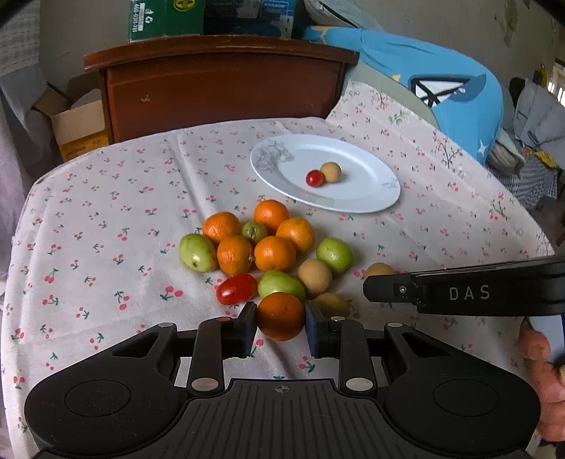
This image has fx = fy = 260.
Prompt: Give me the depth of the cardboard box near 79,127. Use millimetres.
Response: 381 millimetres

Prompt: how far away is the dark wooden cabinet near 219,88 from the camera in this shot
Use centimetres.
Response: 38.0 centimetres

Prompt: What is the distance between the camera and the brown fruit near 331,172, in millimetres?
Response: 312 millimetres

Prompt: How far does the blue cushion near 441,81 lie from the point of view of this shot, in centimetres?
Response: 29.6 centimetres

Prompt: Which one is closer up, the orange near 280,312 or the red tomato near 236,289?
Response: the orange

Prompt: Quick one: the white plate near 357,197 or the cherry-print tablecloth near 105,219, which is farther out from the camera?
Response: the white plate

